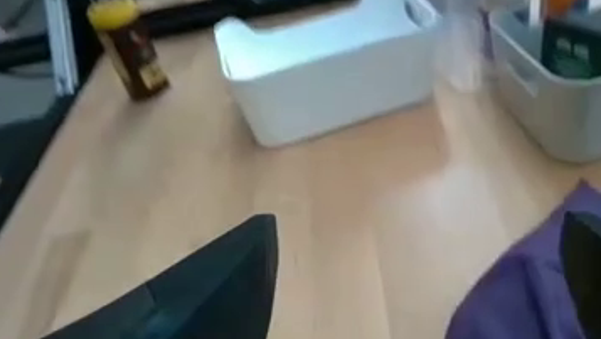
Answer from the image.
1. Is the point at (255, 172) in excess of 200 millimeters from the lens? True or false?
true
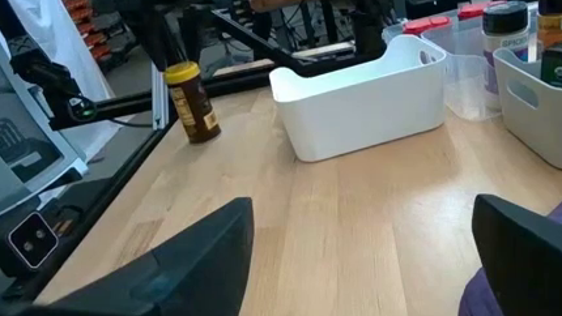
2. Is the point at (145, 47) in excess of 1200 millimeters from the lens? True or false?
false
